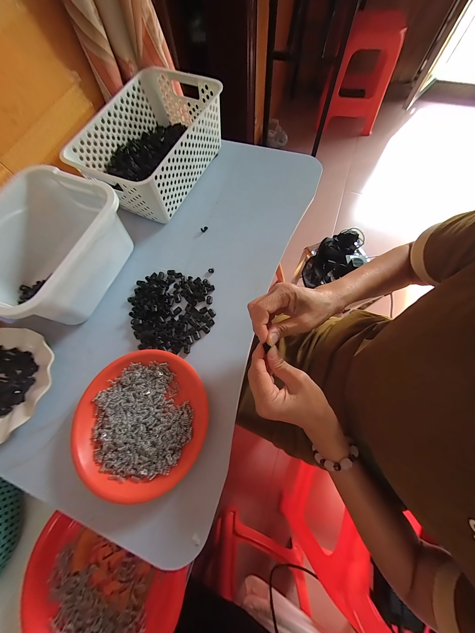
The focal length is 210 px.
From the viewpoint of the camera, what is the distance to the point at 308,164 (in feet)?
1.596

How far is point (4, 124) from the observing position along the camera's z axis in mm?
325

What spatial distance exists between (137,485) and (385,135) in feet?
7.078

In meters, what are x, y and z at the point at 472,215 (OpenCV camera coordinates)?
(0.262, -0.113, 0.231)

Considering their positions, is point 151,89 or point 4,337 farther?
point 151,89

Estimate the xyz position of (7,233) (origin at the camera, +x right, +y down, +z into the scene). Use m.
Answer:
(-0.401, -0.145, 0.361)

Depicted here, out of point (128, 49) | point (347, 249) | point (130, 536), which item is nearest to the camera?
point (130, 536)

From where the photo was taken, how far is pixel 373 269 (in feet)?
1.085

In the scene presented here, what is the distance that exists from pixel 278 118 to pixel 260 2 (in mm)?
504

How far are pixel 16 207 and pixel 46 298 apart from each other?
215mm

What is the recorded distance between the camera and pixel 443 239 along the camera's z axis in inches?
9.86

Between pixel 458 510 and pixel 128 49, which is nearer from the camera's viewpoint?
pixel 458 510

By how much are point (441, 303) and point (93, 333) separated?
0.501 meters

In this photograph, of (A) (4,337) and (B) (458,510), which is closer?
(B) (458,510)

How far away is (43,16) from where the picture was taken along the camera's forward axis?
1.073 ft

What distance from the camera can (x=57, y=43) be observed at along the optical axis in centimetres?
35.2

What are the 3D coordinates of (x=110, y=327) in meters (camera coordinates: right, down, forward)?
(-0.236, 0.021, 0.384)

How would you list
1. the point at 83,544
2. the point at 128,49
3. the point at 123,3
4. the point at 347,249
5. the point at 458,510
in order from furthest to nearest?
1. the point at 347,249
2. the point at 128,49
3. the point at 123,3
4. the point at 83,544
5. the point at 458,510

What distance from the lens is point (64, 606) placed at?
294 mm

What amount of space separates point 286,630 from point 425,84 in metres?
2.491

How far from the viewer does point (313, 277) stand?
773mm

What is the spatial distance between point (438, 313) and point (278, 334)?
0.163 meters

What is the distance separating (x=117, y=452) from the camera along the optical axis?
0.959ft
